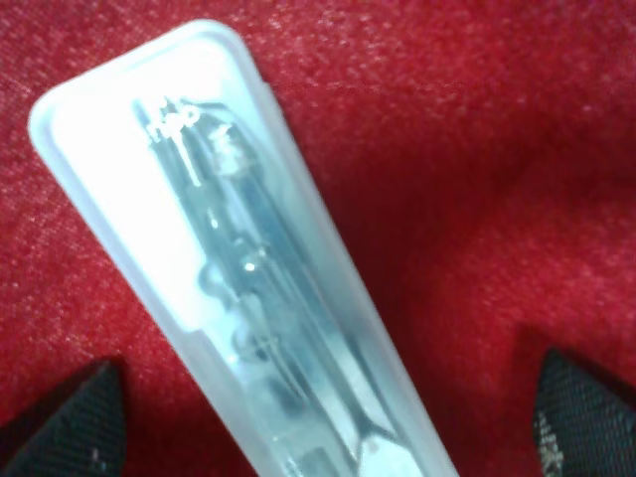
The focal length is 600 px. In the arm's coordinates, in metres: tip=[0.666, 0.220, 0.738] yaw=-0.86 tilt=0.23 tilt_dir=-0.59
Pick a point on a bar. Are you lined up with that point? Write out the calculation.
Bar: pixel (228, 268)
Where the gripper would land: (339, 388)
Error right in the image ≈ -0.021 m
Error up in the image ≈ 0.029 m
Image right, in the arm's axes = (cos(yaw), sin(yaw)) = (cos(-0.86), sin(-0.86)) = (0.652, -0.758)
Image up, in the arm's axes = (-sin(yaw), cos(yaw)) = (0.758, 0.652)
Move = error right · image right + error up · image up = -0.021 · (0.652, -0.758) + 0.029 · (0.758, 0.652) = (0.008, 0.035) m
New position = tip + move = (0.666, 0.220) + (0.008, 0.035) = (0.674, 0.255) m
Length of the move = √(0.008² + 0.035²) = 0.036 m
Lined up (within 0.02 m)? 0.036 ≥ 0.02, so no
